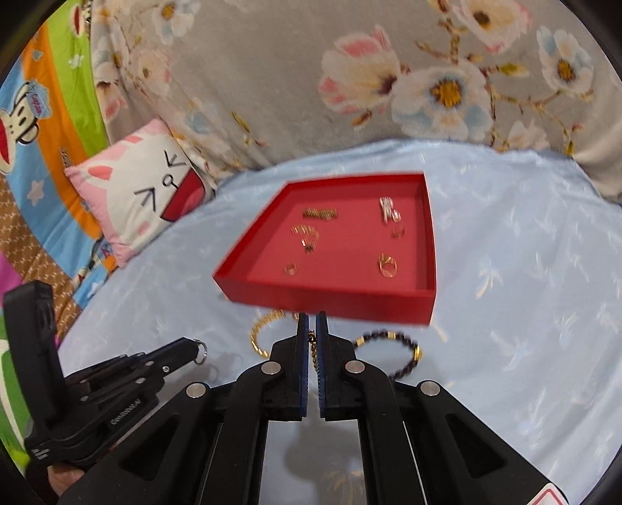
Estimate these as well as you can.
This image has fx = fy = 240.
Q: distance between the spot at 284,95 and the spot at 418,322? Measure in cm.
Answer: Approx. 50.8 cm
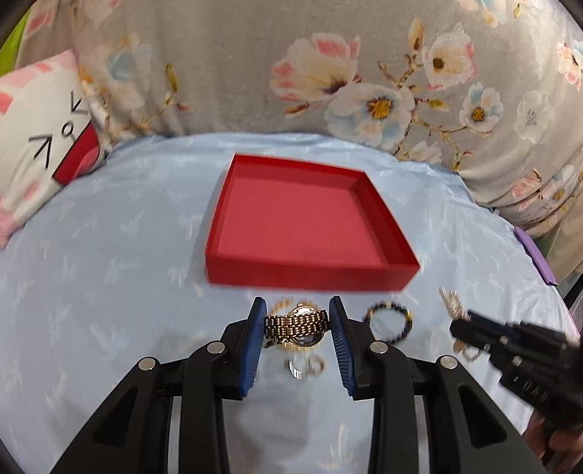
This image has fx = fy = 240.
Q: distance between the spot at 99,182 and the spot at 378,201? Measure in cm.
Answer: Approx. 51.0 cm
